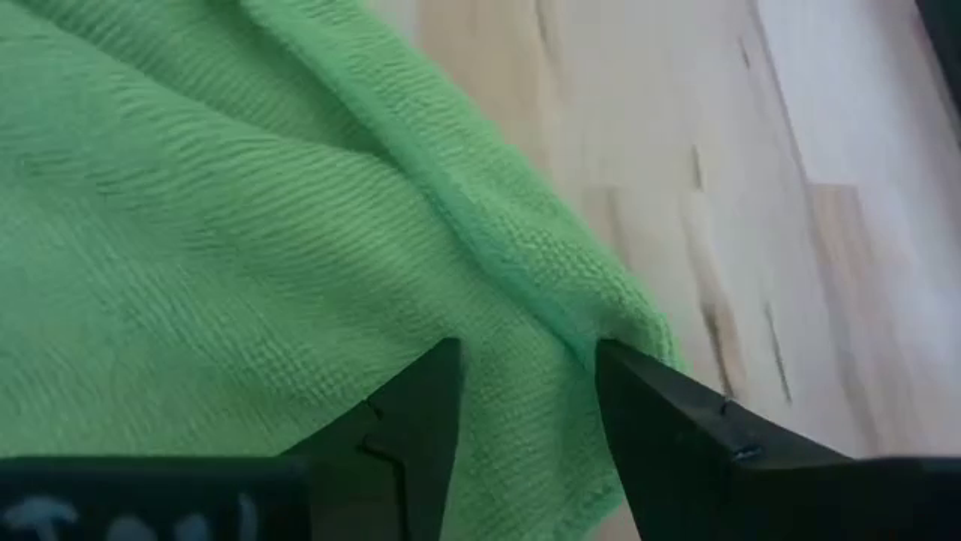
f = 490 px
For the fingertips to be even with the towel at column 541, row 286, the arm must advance 6 millimeters.
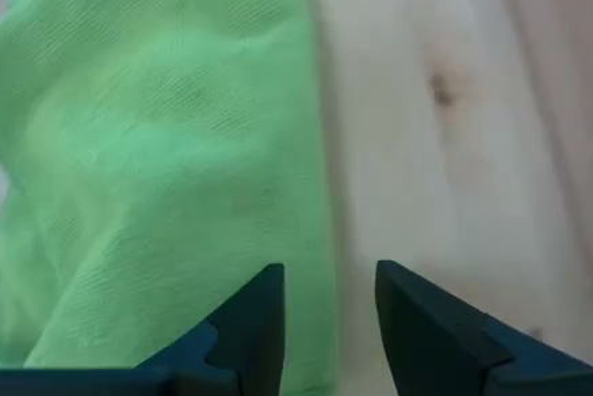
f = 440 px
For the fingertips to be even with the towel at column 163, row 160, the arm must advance 36 millimeters.
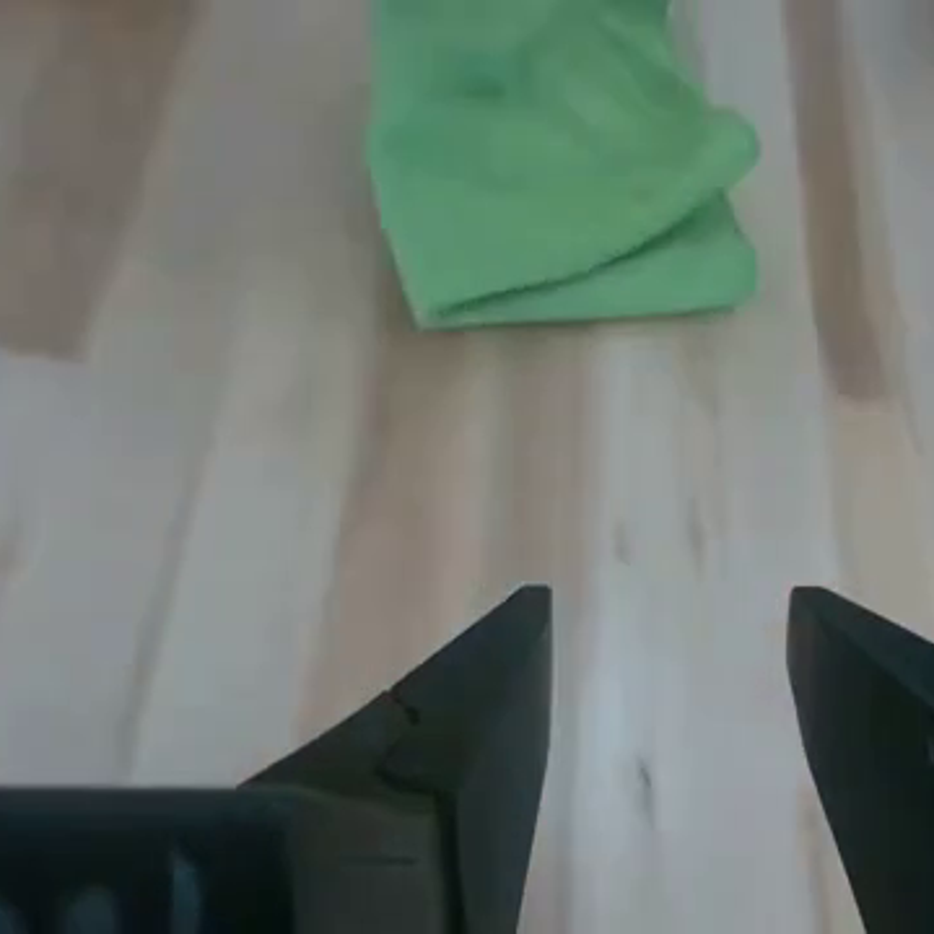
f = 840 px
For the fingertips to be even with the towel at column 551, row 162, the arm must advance 246 millimeters.
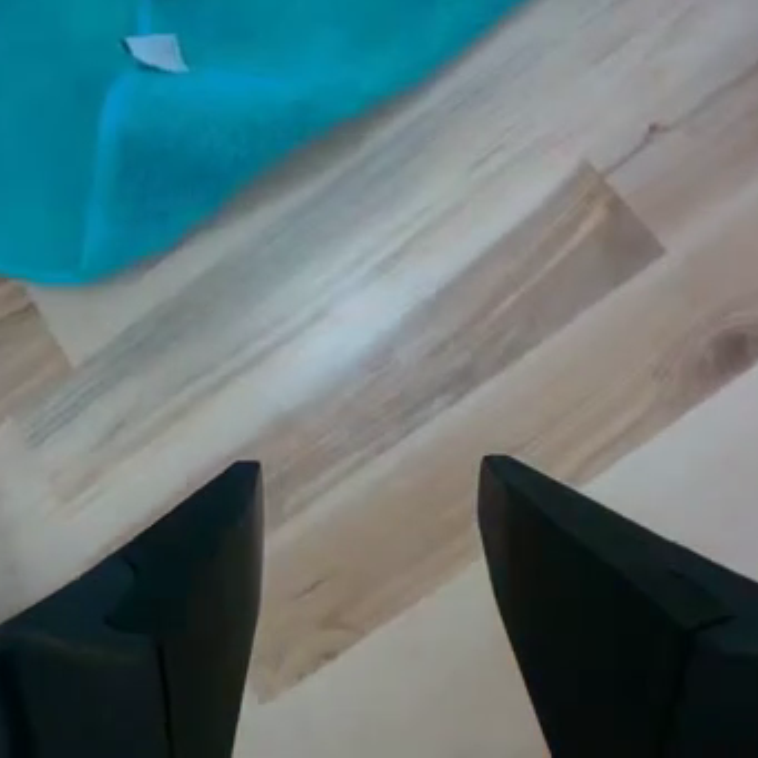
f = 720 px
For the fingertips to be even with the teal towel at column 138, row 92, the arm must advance 148 millimeters.
